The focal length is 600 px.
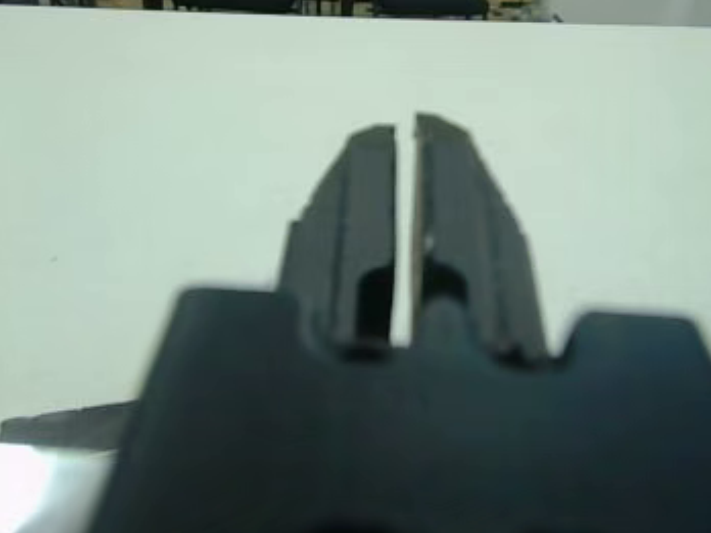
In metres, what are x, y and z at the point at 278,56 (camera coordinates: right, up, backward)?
(-0.064, 0.175, -0.489)

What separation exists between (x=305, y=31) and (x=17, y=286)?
399mm

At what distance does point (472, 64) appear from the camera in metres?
0.494

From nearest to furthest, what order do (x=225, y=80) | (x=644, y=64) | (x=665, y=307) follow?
(x=665, y=307)
(x=225, y=80)
(x=644, y=64)

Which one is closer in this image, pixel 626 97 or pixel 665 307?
pixel 665 307

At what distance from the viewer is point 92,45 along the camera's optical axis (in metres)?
0.491

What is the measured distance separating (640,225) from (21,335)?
10.64 inches

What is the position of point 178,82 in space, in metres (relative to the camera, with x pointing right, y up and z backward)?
(-0.128, 0.133, -0.431)

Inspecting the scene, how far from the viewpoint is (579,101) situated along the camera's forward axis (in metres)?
0.433

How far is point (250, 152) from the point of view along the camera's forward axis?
345 mm

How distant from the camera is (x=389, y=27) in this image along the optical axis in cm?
57.8

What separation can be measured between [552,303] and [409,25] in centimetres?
43.4

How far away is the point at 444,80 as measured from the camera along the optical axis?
459 millimetres

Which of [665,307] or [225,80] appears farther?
[225,80]

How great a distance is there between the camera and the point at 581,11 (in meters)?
2.427

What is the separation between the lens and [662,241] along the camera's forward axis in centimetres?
28.1

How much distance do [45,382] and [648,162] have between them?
0.328 metres

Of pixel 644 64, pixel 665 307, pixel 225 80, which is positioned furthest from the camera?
pixel 644 64

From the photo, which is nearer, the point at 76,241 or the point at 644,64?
the point at 76,241

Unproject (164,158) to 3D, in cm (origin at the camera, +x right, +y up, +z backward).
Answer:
(-10.5, 6.0, -33.3)

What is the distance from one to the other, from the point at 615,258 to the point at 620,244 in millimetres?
14

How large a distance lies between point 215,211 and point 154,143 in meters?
0.086

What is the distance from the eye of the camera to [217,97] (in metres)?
0.409
